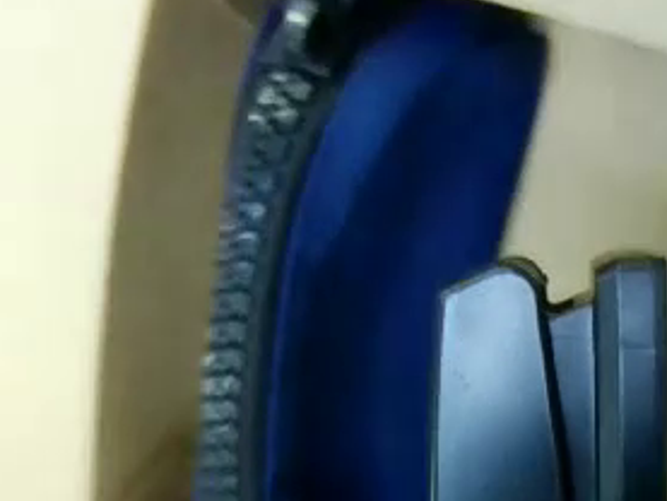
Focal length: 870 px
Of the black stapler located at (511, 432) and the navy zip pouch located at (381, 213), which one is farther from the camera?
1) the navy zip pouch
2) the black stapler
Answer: 1
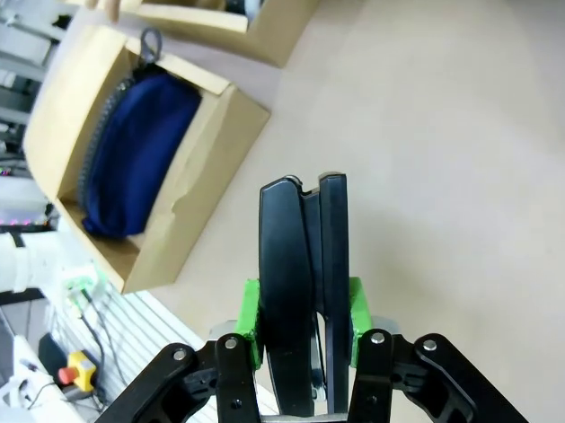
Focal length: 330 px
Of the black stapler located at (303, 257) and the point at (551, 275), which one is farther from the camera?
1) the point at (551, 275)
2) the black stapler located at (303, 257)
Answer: 1
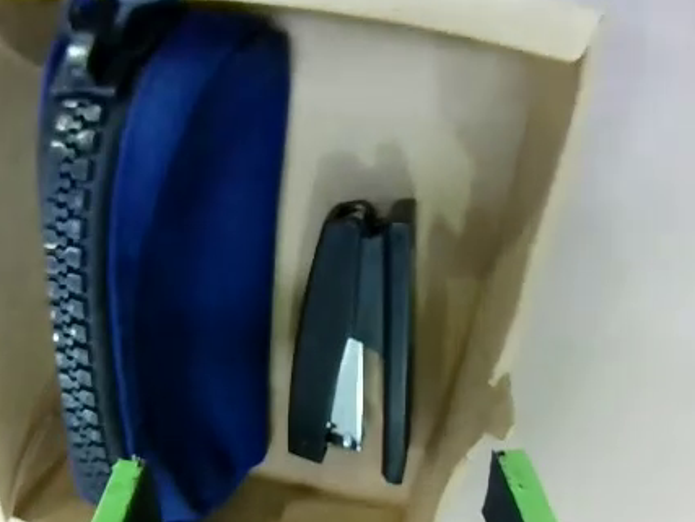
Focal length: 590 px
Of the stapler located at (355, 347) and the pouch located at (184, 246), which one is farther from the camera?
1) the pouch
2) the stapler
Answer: 2
